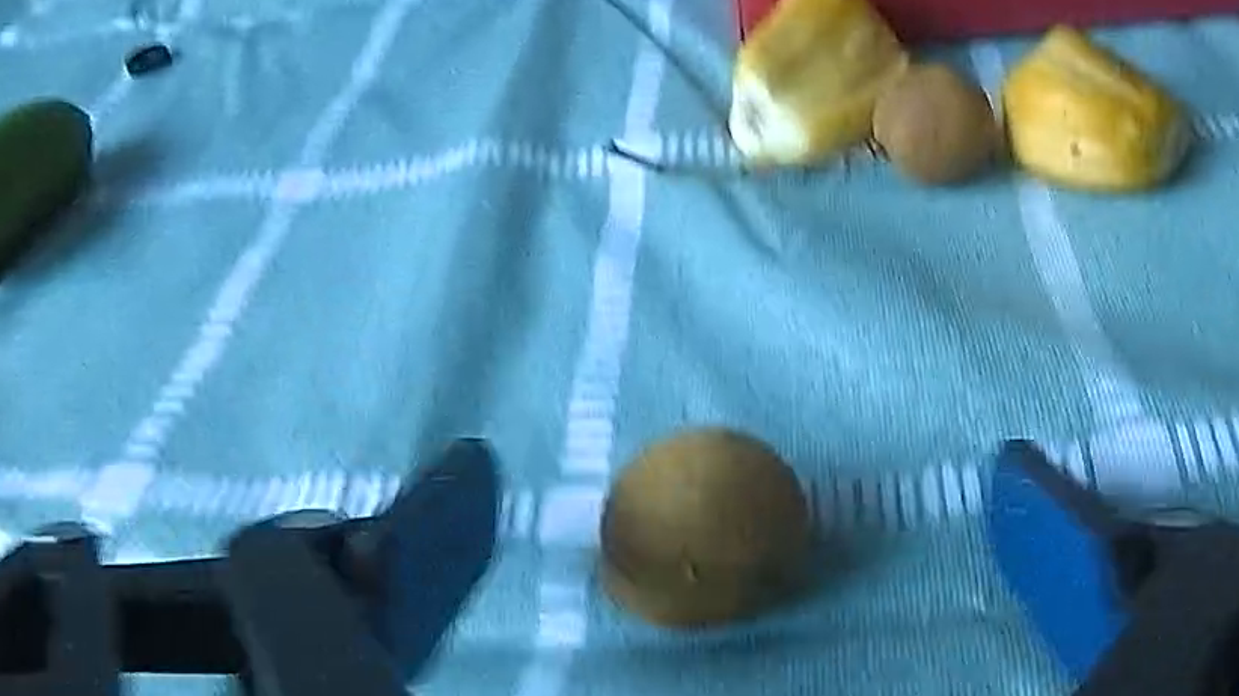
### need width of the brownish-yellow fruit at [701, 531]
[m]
approximately 0.029 m

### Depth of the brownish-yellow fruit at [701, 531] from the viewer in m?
approximately 0.147 m

